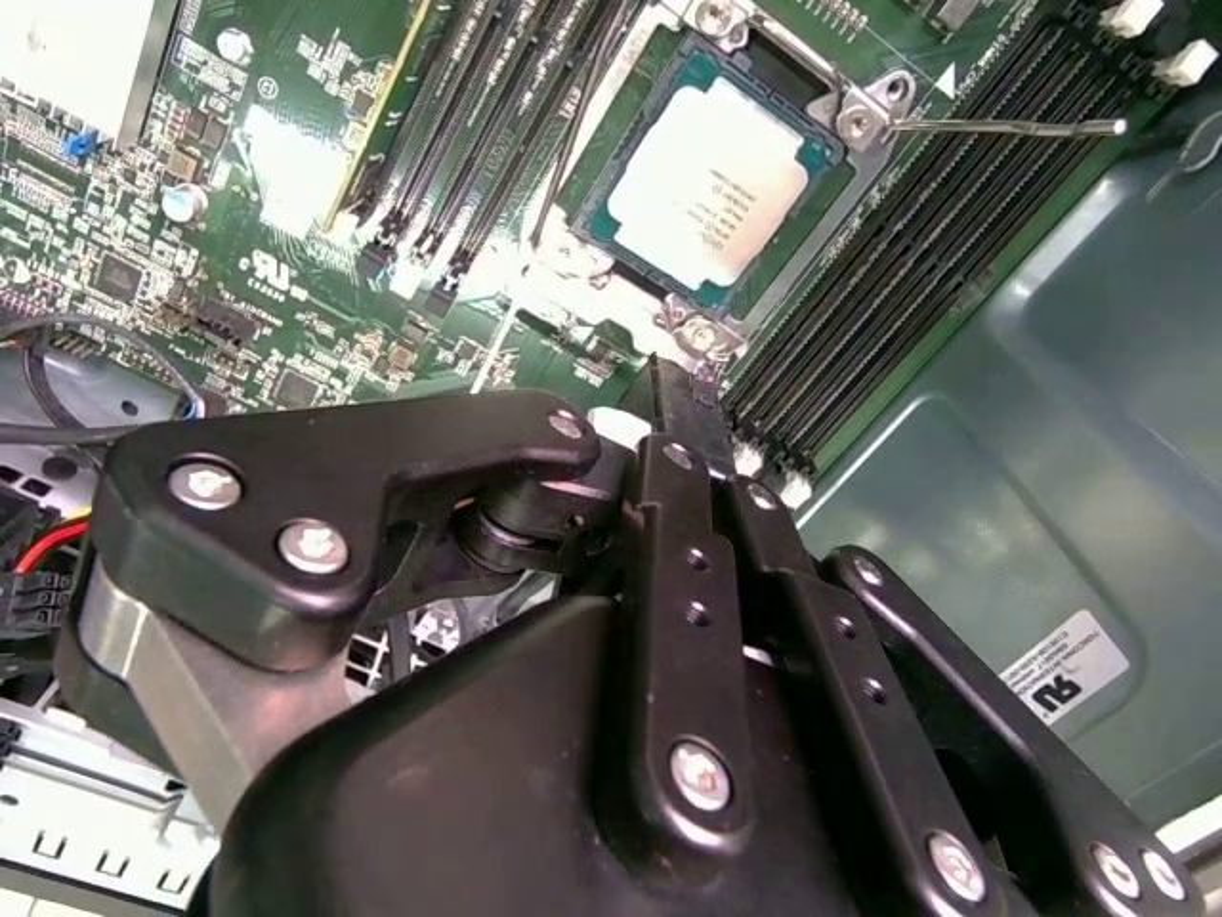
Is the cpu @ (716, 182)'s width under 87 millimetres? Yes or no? Yes.
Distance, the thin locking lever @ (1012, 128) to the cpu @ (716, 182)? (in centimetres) 7.8 centimetres.
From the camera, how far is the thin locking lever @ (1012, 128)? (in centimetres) 19.5 centimetres.
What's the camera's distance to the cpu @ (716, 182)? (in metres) 0.199 metres.
